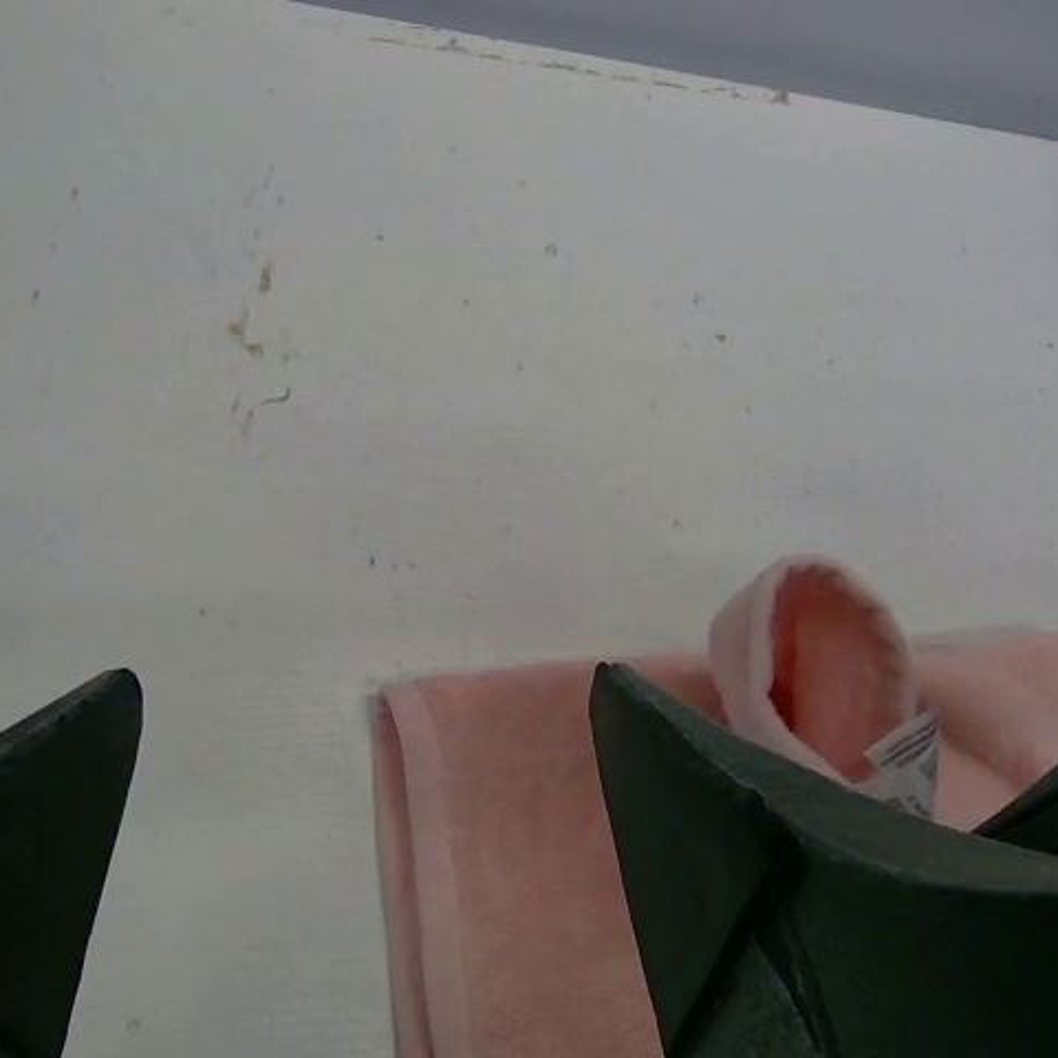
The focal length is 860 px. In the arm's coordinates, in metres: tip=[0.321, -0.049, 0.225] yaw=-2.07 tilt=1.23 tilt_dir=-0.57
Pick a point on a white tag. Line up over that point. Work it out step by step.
White tag: at (902, 759)
Spot straight below the gripper: (275, 793)
Gap right in the picture ≈ 0.170 m
Gap up in the picture ≈ -0.001 m
Picture right, in the arm's axes = (cos(yaw), sin(yaw)) = (cos(-2.07), sin(-2.07)) = (-0.479, -0.878)
Picture up, in the arm's axes = (-sin(yaw), cos(yaw)) = (0.878, -0.479)
Move = gap right × picture right + gap up × picture up = 0.170 × (-0.479, -0.878) + (-0.001) × (0.878, -0.479) = (-0.082, -0.149) m
Goal = tip + move = (0.321, -0.049) + (-0.082, -0.149) = (0.239, -0.198) m
Distance to move = √((-0.082)² + (-0.149)²) = 0.170 m
Lined up to begin with (within 0.02 m)? 0.170 ≥ 0.02, so no
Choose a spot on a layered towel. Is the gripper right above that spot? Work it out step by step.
Layered towel: at (516, 959)
Spot straight below the gripper: (275, 793)
Gap right in the picture ≈ 0.099 m
Gap up in the picture ≈ -0.062 m
Picture right, in the arm's axes = (cos(yaw), sin(yaw)) = (cos(-2.07), sin(-2.07)) = (-0.479, -0.878)
Picture up, in the arm's axes = (-sin(yaw), cos(yaw)) = (0.878, -0.479)
Move = gap right × picture right + gap up × picture up = 0.099 × (-0.479, -0.878) + (-0.062) × (0.878, -0.479) = (-0.102, -0.057) m
Goal = tip + move = (0.321, -0.049) + (-0.102, -0.057) = (0.219, -0.106) m
Distance to move = √((-0.102)² + (-0.057)²) = 0.117 m
Lined up (within 0.02 m)? 0.117 ≥ 0.02, so no
